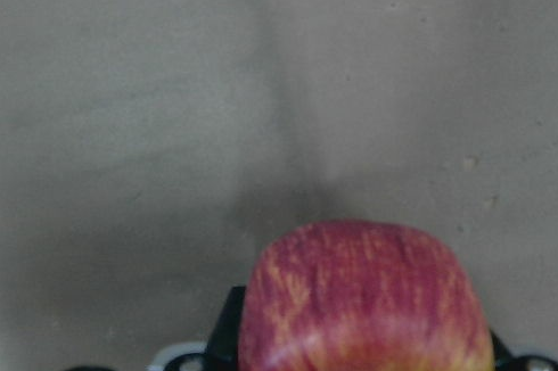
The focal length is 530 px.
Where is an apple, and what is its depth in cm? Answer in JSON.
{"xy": [364, 326], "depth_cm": 10.2}
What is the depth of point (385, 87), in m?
0.15
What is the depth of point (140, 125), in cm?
15.4
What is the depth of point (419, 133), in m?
0.15
